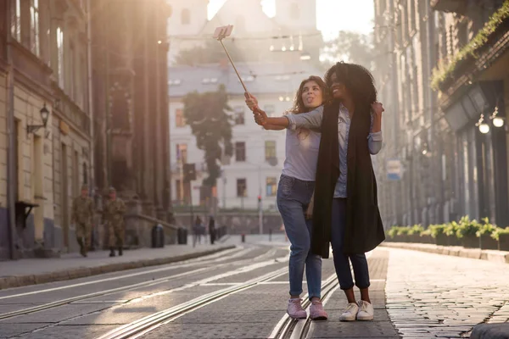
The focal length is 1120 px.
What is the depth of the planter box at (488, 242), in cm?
2334.4
